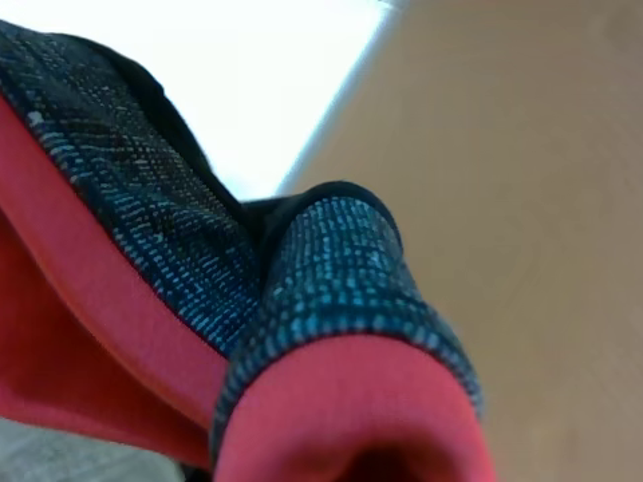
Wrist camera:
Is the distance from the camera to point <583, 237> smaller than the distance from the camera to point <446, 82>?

Yep.

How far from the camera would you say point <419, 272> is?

About 36.6 centimeters.

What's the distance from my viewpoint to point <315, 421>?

About 5.8 centimeters.

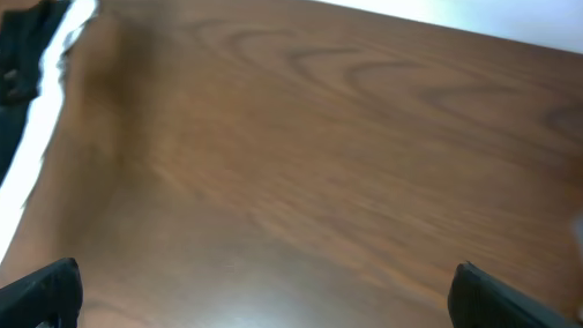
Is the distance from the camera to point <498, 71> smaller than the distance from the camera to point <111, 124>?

Yep.

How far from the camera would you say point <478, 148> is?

About 46.7 centimeters.

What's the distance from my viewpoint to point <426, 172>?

About 47.2 centimeters.

